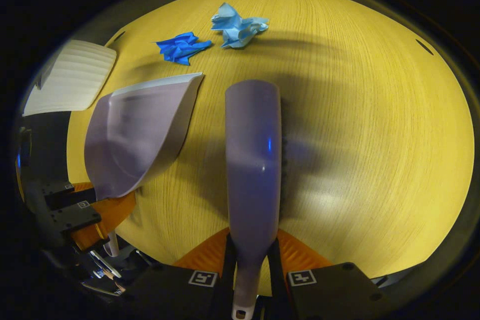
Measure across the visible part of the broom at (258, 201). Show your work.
Real span ≈ 3.3 cm
Edge pixels: (228, 201), (279, 201)
Span in pixels = 279 - 228 = 51 px
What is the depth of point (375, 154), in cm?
11.2
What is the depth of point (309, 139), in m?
0.12
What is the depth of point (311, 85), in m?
0.12
